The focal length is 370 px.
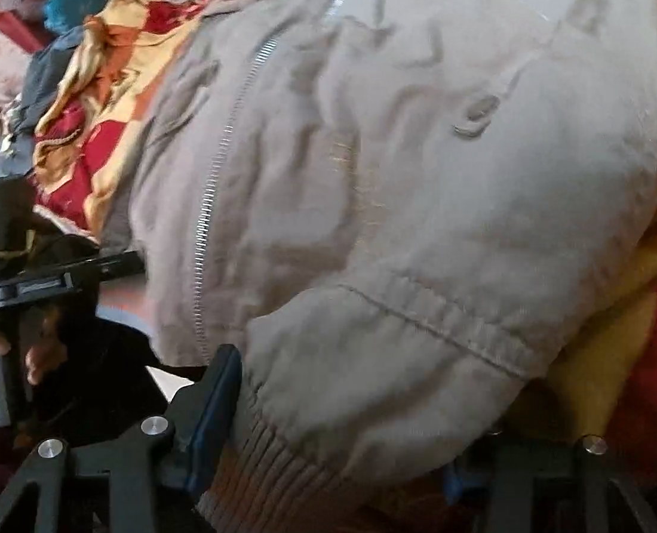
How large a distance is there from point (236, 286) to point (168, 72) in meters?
0.30

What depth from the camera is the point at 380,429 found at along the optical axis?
78 millimetres

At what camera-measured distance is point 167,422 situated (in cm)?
7.4

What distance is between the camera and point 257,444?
89 millimetres

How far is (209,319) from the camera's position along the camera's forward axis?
0.18 meters

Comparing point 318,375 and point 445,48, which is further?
point 445,48

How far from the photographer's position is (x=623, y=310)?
0.09 m

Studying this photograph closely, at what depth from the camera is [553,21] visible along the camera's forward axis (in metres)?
0.12

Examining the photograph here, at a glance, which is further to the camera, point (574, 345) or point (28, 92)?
point (28, 92)

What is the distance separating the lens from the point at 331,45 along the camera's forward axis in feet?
0.57

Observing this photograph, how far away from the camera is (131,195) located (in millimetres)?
280

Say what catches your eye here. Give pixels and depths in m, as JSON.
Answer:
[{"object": "jacket", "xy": [399, 194], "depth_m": 0.136}]

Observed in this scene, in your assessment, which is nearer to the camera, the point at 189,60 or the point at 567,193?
the point at 567,193

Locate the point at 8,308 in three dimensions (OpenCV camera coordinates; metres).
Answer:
(-0.232, 0.033, 0.192)

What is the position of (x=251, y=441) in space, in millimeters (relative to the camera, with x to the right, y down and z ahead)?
(-20, 47, 90)

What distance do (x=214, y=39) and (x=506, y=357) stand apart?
36.2 centimetres

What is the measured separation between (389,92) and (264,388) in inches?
5.15

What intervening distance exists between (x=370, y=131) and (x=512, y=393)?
116 millimetres
